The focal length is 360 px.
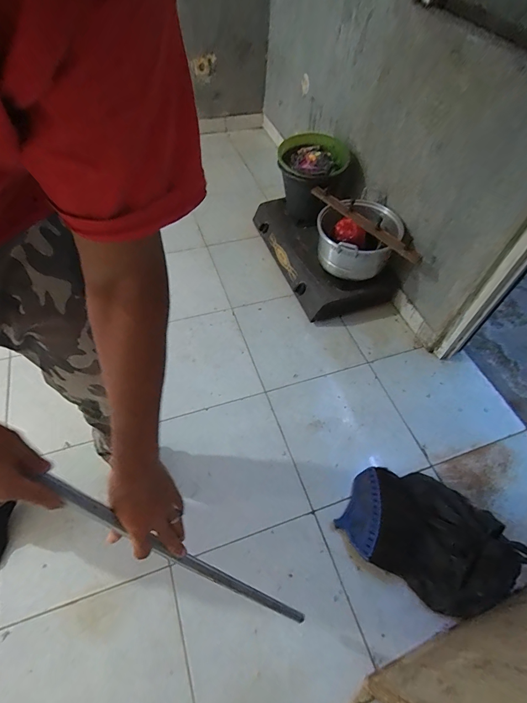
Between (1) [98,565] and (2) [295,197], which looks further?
(2) [295,197]

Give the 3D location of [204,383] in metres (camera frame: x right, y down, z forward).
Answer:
(-0.205, 0.109, 1.246)

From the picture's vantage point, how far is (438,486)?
1046mm

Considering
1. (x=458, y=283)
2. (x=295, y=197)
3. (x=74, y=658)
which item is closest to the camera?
(x=74, y=658)

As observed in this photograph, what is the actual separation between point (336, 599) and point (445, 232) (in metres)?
1.110

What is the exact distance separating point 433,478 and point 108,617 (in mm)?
941

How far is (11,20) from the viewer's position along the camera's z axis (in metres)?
0.148

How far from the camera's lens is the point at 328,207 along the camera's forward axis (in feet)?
4.451

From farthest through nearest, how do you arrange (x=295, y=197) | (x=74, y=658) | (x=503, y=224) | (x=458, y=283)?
1. (x=295, y=197)
2. (x=458, y=283)
3. (x=503, y=224)
4. (x=74, y=658)

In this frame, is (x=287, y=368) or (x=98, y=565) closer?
(x=98, y=565)

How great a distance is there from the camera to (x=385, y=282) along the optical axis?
1.391m

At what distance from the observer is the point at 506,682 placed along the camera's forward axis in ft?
1.700

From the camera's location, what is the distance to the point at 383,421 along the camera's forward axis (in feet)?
3.909

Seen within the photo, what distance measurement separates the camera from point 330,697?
798mm

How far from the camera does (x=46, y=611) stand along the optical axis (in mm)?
867

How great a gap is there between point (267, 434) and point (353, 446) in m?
0.272

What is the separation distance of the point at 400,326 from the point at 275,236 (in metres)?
0.663

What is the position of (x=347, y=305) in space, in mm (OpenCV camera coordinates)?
(335, -181, 1436)

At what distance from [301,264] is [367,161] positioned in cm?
51.9

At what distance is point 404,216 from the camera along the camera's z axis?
1.334 m

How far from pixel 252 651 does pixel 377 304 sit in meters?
1.179

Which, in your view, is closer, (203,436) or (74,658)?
(74,658)

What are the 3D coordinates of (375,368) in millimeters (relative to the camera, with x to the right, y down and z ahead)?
(401, 62, 1296)
